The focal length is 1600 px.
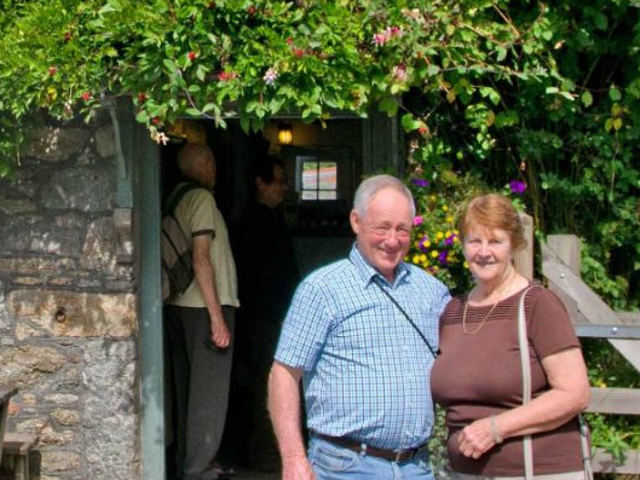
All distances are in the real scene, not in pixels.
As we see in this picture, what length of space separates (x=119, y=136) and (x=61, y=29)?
627mm

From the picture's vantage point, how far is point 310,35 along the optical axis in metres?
6.59

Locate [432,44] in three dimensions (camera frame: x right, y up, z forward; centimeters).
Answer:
(45, 80, 665)

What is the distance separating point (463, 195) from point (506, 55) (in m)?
0.63

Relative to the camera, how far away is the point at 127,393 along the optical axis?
23.9 ft

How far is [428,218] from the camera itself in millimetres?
6931

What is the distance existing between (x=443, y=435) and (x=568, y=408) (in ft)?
8.00

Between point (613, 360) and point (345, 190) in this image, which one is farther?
point (345, 190)

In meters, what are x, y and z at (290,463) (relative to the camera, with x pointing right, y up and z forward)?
(-0.08, -0.63, 4.48)

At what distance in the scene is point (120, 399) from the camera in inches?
287

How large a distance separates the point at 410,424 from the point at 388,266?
17.9 inches

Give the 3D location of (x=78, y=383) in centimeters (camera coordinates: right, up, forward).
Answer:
(-112, -66, 731)

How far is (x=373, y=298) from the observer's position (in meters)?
4.58

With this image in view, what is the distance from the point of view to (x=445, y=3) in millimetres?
6745

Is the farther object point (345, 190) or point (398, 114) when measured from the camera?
point (345, 190)

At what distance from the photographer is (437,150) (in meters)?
7.00

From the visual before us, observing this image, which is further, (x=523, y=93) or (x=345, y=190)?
(x=345, y=190)

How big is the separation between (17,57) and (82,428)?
1757 millimetres

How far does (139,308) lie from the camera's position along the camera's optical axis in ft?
24.4

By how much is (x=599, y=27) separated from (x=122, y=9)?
6.48 feet

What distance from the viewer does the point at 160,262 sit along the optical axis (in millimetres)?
7526
